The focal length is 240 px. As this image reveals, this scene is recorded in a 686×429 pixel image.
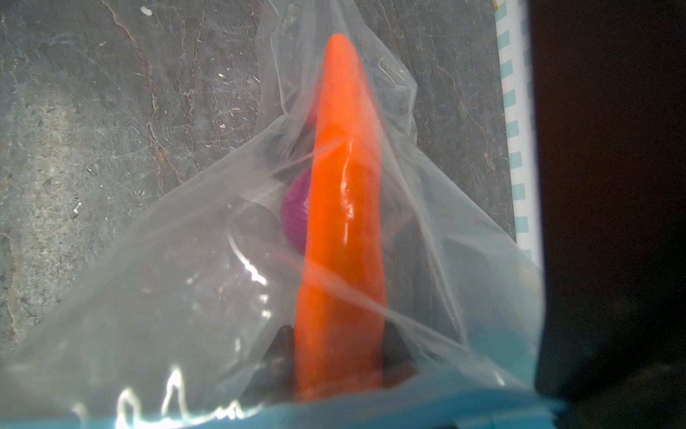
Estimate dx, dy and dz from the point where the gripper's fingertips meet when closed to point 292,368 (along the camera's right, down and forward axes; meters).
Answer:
(-0.013, -0.002, -0.018)

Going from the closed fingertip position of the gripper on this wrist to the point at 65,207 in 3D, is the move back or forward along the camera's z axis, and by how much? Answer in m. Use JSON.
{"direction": "forward", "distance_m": 0.082}

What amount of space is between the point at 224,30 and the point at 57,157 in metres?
0.172

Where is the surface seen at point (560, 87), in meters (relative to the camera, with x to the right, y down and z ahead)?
(0.021, -0.010, 0.023)

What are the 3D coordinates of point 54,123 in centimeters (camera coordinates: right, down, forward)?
(-21.0, -5.6, 17.8)

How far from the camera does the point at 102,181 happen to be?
0.615 feet

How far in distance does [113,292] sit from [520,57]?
69.8cm

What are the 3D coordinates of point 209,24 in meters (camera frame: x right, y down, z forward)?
(-0.124, -0.164, 0.234)

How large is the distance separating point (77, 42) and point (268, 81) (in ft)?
0.483

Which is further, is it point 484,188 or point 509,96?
point 509,96

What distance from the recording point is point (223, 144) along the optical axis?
0.230 m

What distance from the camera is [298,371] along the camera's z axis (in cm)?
7.5

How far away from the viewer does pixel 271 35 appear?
0.262 metres

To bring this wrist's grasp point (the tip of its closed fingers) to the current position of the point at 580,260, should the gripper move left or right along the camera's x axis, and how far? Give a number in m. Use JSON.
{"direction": "right", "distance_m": 0.027}

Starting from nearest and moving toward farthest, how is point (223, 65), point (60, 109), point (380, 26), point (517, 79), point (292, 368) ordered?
point (292, 368) < point (60, 109) < point (223, 65) < point (380, 26) < point (517, 79)

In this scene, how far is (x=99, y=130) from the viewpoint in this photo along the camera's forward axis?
0.621ft

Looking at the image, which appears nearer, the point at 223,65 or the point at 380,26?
the point at 223,65

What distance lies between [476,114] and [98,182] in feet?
1.662

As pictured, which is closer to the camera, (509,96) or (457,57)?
(457,57)

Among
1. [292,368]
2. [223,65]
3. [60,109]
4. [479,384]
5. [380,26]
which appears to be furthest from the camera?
[380,26]

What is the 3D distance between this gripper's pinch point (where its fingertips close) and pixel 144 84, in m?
0.247

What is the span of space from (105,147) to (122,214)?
5.1cm

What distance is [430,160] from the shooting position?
35.7 centimetres

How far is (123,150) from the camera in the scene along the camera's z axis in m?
0.195

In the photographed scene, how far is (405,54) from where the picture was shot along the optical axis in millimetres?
354

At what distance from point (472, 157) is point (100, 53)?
1.544 ft

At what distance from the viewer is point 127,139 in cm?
19.7
